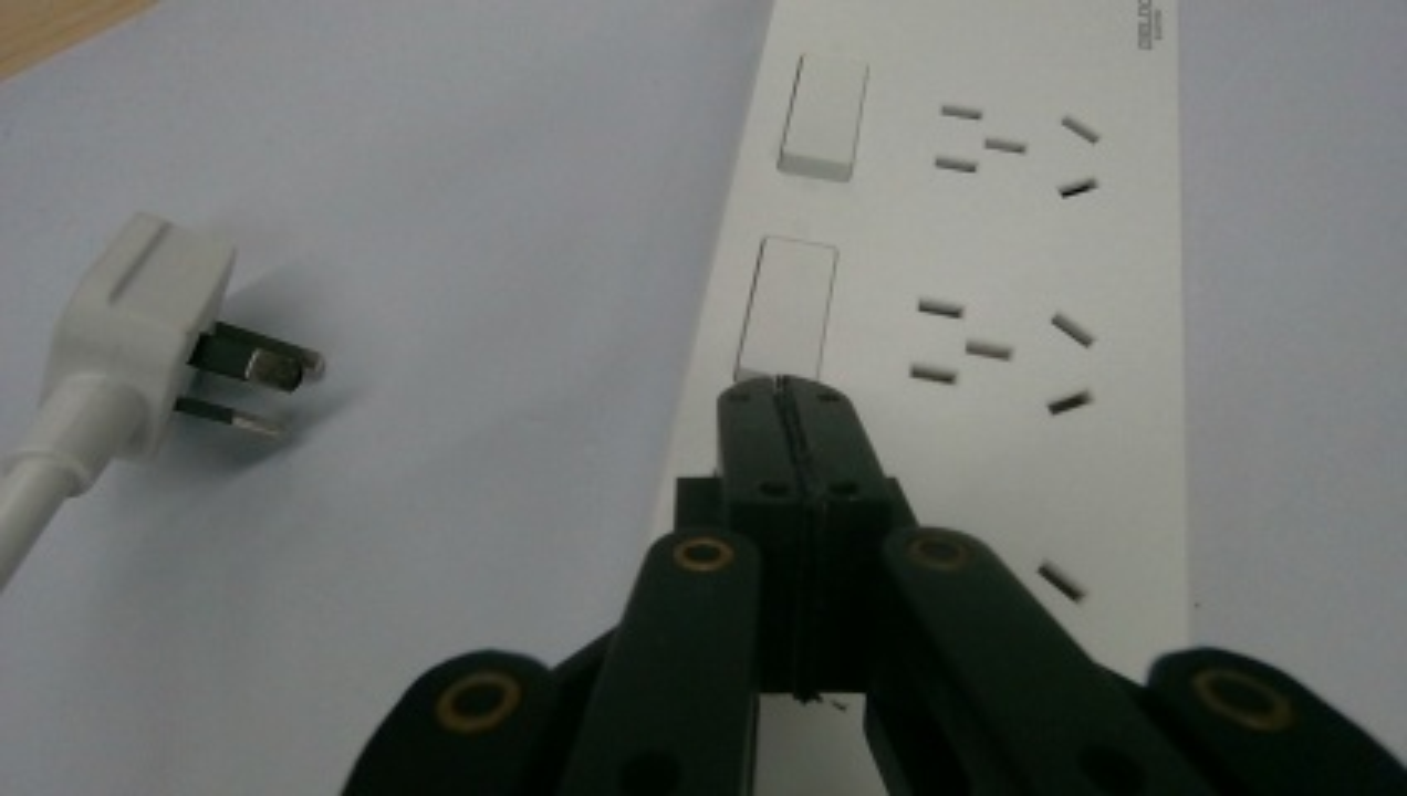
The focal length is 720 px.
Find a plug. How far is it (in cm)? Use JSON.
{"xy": [137, 333], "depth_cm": 11.4}
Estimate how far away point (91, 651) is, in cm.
13.4
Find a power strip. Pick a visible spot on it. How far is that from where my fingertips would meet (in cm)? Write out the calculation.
Where the fingertips would meet: at (765, 446), depth ≈ 11.4 cm
Power strip: at (944, 276), depth ≈ 13.0 cm
Forward = object depth − fingertip depth = 13.0 − 11.4 = 1.6 cm
Right of the fingertips ≈ 3.4 cm
Down from the fingertips ≈ -3.0 cm
Distance = √(forward² + right² + down²) = √(1.6² + 3.4² + (-3.0)²) = 4.8 cm
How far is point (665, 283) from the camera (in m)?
0.158
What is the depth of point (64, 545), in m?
0.141
